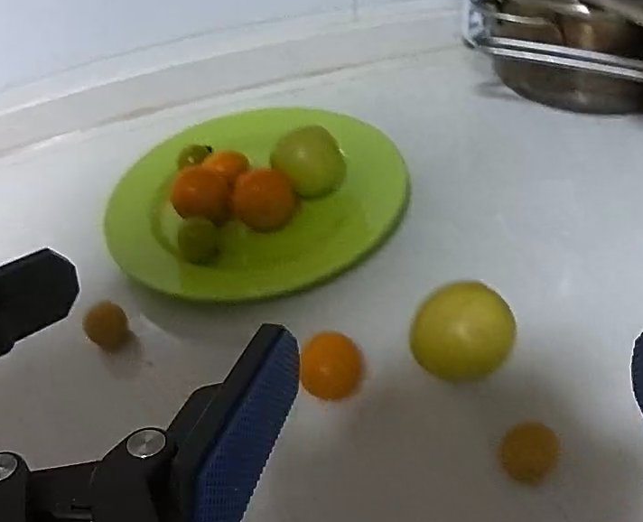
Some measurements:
Prompt: which is nearer, pixel (132, 364) or pixel (579, 514)
Response: Pixel (579, 514).

Prompt: How much is the distance from pixel (629, 35) to pixel (192, 464)?
Response: Approximately 465mm.

Prompt: Check whether pixel (629, 35) lies at a greater depth than pixel (192, 464).
Response: Yep.

